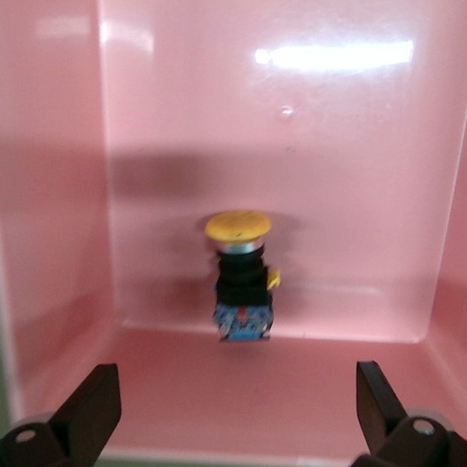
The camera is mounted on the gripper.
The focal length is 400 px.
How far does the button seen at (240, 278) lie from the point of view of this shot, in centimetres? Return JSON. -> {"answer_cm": 24.5}
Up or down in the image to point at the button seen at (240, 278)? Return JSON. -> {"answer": "up"}
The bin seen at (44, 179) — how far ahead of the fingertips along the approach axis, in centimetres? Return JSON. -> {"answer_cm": 3.9}
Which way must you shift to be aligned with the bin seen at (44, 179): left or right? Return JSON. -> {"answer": "left"}
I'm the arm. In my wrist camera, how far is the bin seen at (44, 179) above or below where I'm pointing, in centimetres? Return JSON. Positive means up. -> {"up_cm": 7.7}
